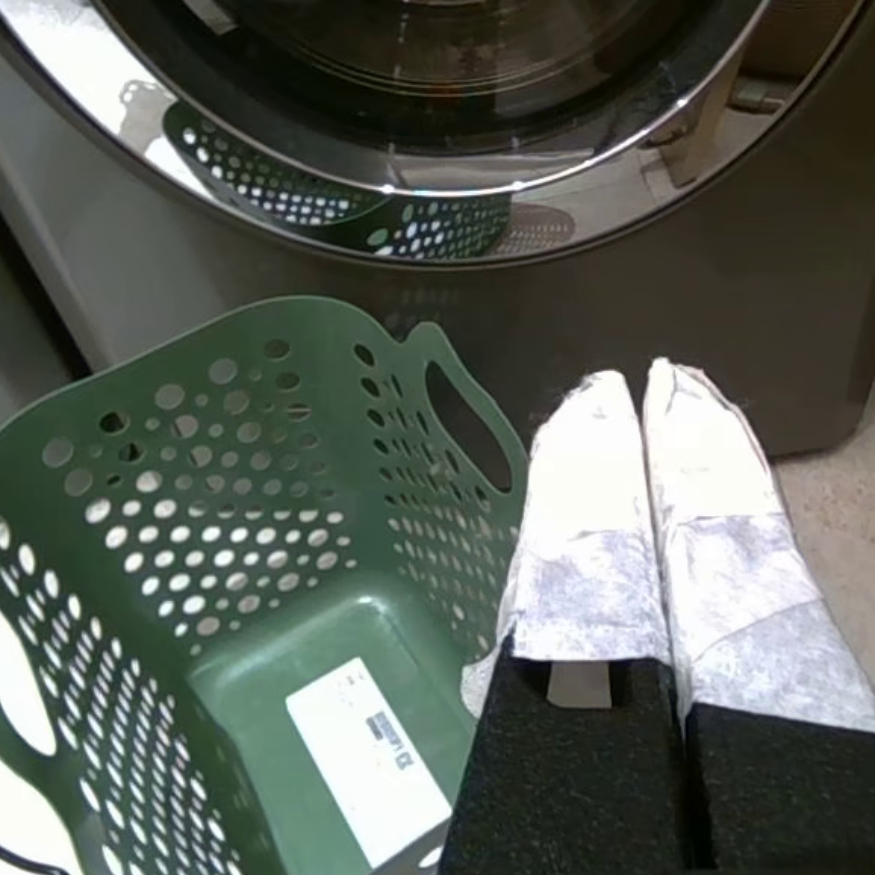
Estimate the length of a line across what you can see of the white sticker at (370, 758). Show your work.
Real size ≈ 6.8 cm
Opposite edges: (326, 784), (408, 737)
Apparent size = √((408 − 326)² + (784 − 737)²) = 95 px
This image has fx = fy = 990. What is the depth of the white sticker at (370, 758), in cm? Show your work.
Distance from the camera = focal length × real size ÷ apparent size = 990 × 6.8 ÷ 95 = 70.9 cm
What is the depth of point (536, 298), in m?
0.716
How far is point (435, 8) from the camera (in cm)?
55.0
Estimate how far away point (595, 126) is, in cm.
60.4
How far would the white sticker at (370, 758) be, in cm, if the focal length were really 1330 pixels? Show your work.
Distance from the camera = focal length × real size ÷ apparent size = 1330 × 6.8 ÷ 95 = 95.2 cm
